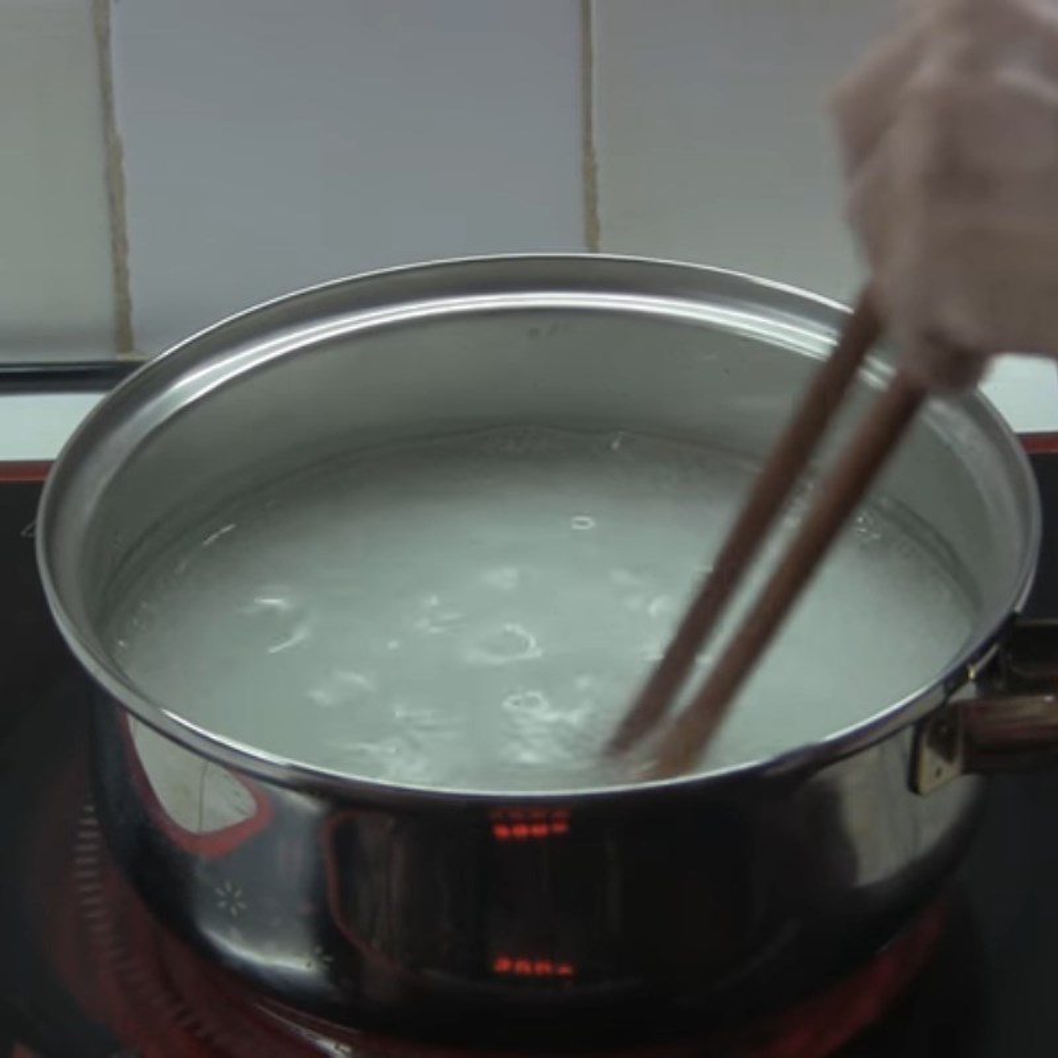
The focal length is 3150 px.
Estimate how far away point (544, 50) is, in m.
0.93
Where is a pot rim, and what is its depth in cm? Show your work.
Location: (425, 792)
Edges: (44, 586), (1028, 586)
Span in the image = 1028 - 44 = 984 px
Real span ≈ 20.6 cm
Distance from the camera = focal length * real span / span in the image = 3150 * 20.6 / 984 = 65.9 cm
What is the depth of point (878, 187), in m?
0.62
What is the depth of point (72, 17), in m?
0.92
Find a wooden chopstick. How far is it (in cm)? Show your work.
Location: (751, 521)
Edges: (620, 751), (870, 299)
Span in the image = sqrt((870 - 620)^2 + (751 - 299)^2) = 517 px
Real span ≈ 12.0 cm
Distance from the camera = focal length * real span / span in the image = 3150 * 12.0 / 517 = 73.1 cm
